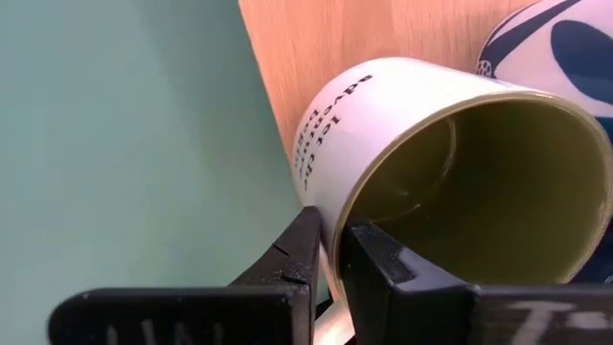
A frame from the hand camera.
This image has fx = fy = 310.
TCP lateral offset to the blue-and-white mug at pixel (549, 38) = 3 inches right
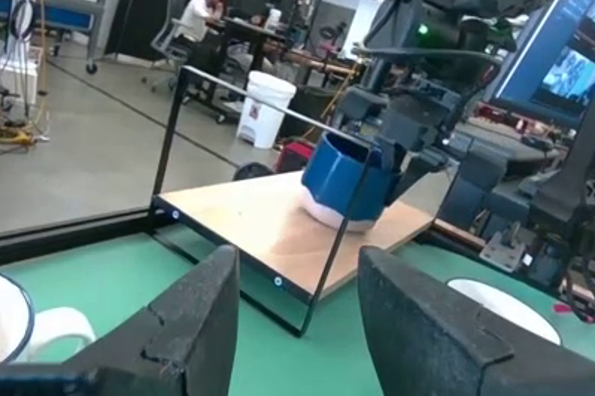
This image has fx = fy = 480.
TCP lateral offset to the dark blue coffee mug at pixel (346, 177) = 4 inches right
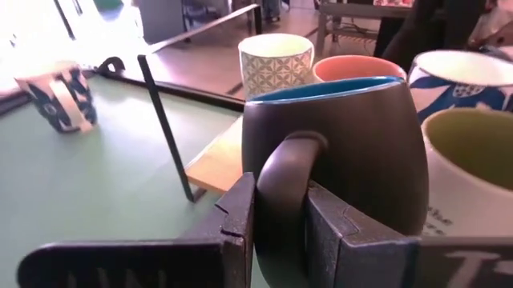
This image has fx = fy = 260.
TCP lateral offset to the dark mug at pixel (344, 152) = 1 inch right
